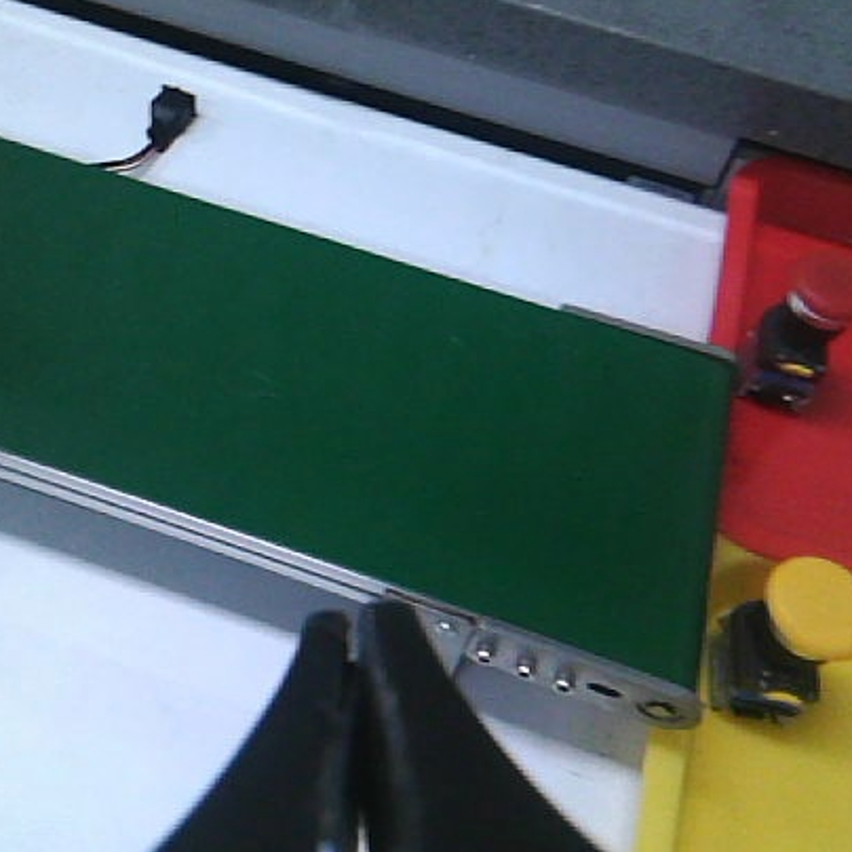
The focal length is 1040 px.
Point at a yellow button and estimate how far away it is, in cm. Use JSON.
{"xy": [819, 604], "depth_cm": 36.5}
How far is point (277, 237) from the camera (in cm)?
44.9
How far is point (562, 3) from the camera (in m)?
0.525
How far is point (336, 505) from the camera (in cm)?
37.8
